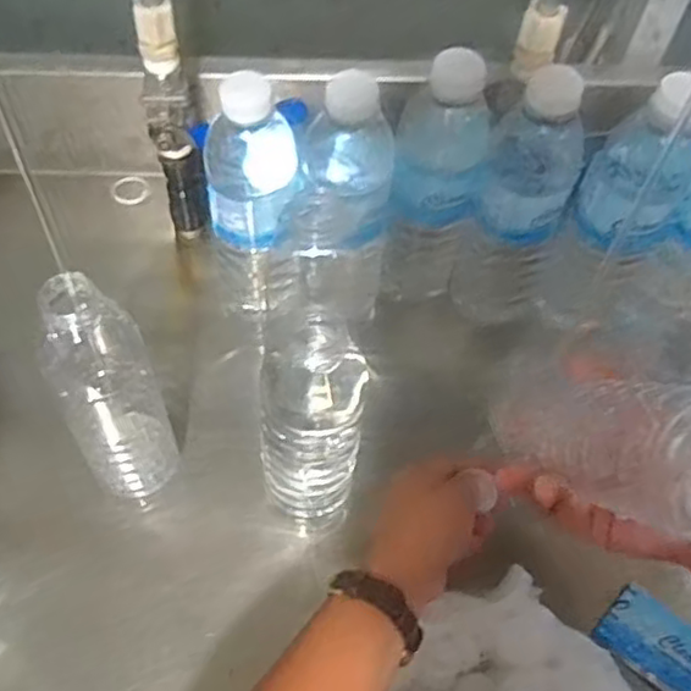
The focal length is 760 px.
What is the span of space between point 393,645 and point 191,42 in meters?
0.553

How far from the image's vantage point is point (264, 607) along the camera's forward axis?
496 millimetres

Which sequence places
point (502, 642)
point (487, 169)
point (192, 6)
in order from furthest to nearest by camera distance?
point (192, 6)
point (487, 169)
point (502, 642)

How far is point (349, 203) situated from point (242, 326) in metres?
0.147

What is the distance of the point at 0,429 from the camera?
59.1 centimetres

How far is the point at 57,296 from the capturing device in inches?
15.47

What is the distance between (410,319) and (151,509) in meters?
0.254

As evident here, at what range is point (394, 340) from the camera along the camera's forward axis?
2.034 feet

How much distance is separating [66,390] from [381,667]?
22.6cm

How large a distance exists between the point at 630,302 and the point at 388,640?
1.331ft

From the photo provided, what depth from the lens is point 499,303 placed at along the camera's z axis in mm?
630

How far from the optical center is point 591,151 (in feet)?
1.794

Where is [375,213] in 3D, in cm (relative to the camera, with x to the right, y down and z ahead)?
(1.8, -8.4, 53.0)

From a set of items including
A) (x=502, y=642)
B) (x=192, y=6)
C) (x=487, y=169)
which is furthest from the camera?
(x=192, y=6)

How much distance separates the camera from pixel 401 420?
0.574 meters

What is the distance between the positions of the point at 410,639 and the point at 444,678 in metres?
0.086

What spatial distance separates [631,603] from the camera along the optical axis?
512 millimetres

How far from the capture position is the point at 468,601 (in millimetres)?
483

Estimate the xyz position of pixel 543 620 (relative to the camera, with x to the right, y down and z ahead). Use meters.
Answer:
(0.126, 0.175, 0.471)

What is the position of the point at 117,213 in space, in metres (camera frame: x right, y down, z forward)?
(-0.206, -0.115, 0.703)

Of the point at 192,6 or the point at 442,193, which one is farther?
the point at 192,6

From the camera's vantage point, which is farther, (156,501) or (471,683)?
(156,501)
